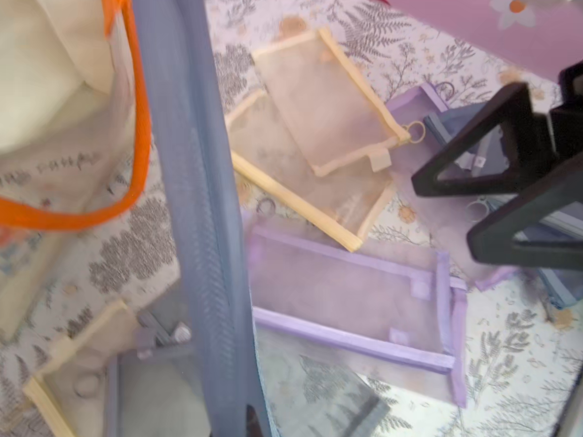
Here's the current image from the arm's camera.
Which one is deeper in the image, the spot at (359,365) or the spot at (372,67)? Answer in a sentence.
The farther one is the spot at (372,67).
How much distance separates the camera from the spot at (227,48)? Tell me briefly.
49.5 cm from the camera.
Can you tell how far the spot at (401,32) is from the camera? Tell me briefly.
Estimated at 52.9 cm.
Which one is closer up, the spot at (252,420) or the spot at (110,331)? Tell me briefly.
The spot at (252,420).
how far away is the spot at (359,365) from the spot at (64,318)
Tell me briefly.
Estimated: 30.8 cm.
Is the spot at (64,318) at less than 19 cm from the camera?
no
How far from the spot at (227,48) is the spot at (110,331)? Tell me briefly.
Roughly 40.2 cm.
